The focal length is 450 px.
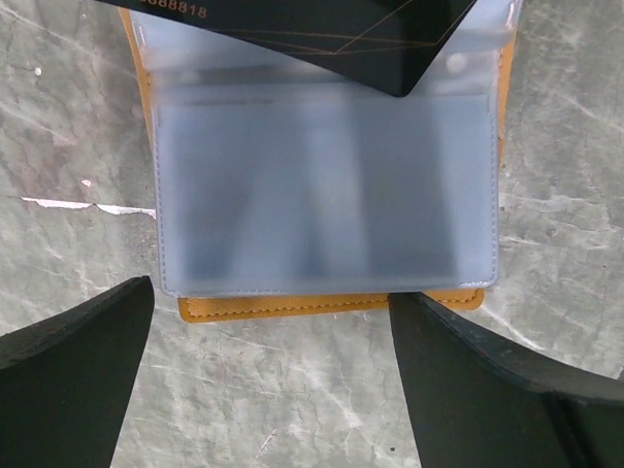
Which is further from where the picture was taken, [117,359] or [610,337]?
[610,337]

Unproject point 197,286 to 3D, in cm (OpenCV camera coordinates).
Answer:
(-3.2, 1.5, 12.4)

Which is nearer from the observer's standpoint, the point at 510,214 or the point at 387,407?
the point at 510,214

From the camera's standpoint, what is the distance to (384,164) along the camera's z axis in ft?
0.399

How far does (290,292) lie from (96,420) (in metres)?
0.058

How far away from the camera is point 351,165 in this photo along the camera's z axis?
12.2 cm

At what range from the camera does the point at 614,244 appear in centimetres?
14.6

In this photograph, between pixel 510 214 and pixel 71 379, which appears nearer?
pixel 71 379

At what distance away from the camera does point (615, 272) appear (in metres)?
0.151

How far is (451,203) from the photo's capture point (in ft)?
0.403

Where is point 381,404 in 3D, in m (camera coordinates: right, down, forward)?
(0.027, 0.068, 0.179)

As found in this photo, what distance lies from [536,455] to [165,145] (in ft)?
0.355

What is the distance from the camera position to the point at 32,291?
16.5 centimetres

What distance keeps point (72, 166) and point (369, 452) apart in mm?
162

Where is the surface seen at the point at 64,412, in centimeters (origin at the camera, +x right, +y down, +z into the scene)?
(-5.1, 3.7, 8.8)

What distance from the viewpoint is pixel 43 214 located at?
0.151 m

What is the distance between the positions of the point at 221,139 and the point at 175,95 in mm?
17

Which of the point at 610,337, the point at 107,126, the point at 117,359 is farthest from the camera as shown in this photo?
the point at 610,337

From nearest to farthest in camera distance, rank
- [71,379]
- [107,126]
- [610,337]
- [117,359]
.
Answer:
[71,379], [117,359], [107,126], [610,337]

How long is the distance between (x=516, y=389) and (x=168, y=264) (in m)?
0.091

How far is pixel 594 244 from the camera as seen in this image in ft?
0.482

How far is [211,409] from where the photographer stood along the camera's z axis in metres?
0.185

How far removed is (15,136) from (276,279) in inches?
3.91
